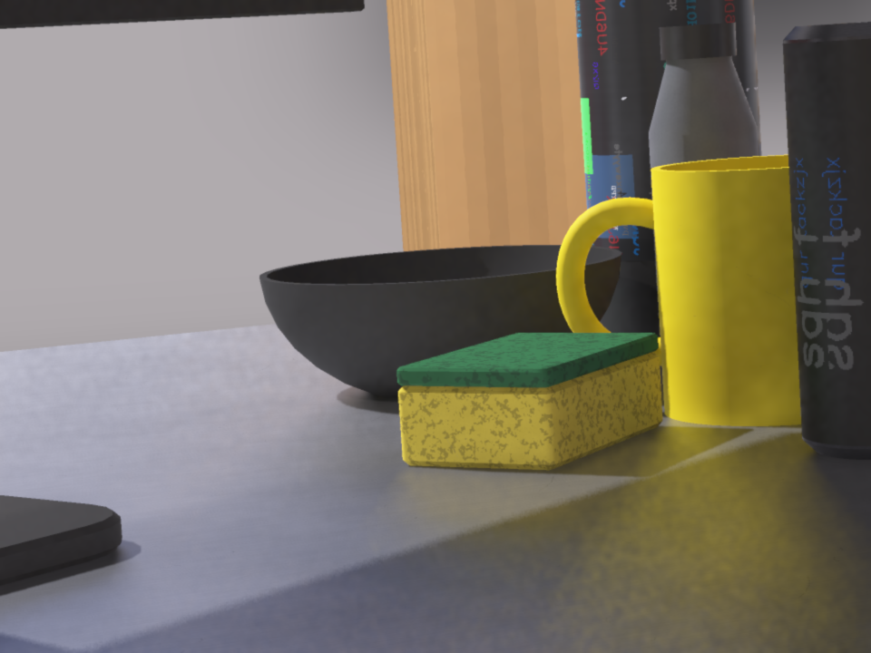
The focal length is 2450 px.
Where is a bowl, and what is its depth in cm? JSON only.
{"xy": [423, 312], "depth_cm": 90.7}
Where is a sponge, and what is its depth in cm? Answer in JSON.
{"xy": [529, 400], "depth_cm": 77.3}
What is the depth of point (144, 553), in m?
0.685
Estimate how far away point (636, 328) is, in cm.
103.4
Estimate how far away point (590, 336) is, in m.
0.846
